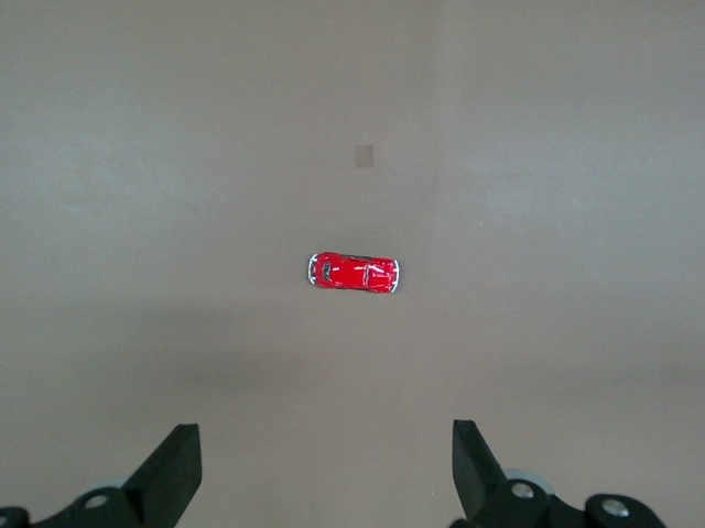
**What's the length of the vector from the surface at (8, 388) to the surface at (282, 507)?**
0.410 meters

**what is distance of the surface at (492, 462) to the camera**
0.120 meters

**Work out how far the surface at (128, 447) is from the camera's viewpoint.**
0.587 meters

**Distance of the surface at (8, 388) from camera < 0.34 meters? Return a boolean.**
false

**From this vantage point, how far off is the surface at (498, 29)?**
0.538 meters

**Need depth of the surface at (613, 97) from the camera.**
0.546 meters

